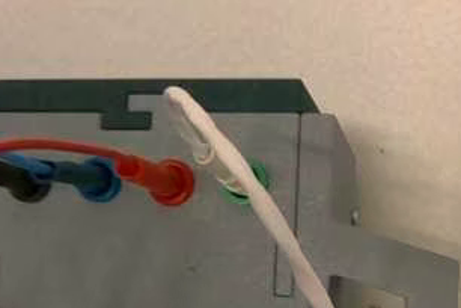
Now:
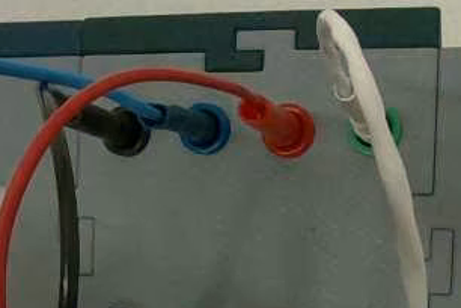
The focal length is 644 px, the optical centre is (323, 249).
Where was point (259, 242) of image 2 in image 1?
[146, 280]
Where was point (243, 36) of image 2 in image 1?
[133, 99]
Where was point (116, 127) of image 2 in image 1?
[17, 179]
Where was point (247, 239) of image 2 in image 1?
[135, 277]
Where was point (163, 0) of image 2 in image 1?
[84, 56]
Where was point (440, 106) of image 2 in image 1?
[301, 163]
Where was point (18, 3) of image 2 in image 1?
out of view
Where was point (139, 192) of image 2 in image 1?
[40, 234]
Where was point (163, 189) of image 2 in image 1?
[62, 232]
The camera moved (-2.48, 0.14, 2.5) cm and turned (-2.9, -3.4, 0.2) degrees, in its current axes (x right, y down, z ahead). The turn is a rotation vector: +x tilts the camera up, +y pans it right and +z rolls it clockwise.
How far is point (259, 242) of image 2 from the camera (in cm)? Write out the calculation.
In image 1: (146, 280)
Lens distortion: small
With the camera's turn undone = (146, 280) rotated by (2.9, 3.4, -0.2) degrees = (187, 248)
Parallax in x = 187 - 259 = -72 px
Pixels from centre = 187 - 323 = -136 px
Depth = (focal length * move right - pixels from centre * move ahead) / parallax = (644 * (-2.48) - (-136) * 2.5) / (-72) = (-1597.12 - (-340)) / (-72) = -1257.12 / (-72) = 17.5 cm
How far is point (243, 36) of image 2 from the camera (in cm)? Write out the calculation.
In image 1: (133, 99)
Lens distortion: small
With the camera's turn undone = (133, 99) rotated by (2.9, 3.4, -0.2) degrees = (171, 67)
Parallax in x = 171 - 243 = -72 px
Pixels from centre = 171 - 323 = -152 px
Depth = (focal length * move right - pixels from centre * move ahead) / parallax = (644 * (-2.48) - (-152) * 2.5) / (-72) = (-1597.12 - (-380)) / (-72) = -1217.12 / (-72) = 16.9 cm
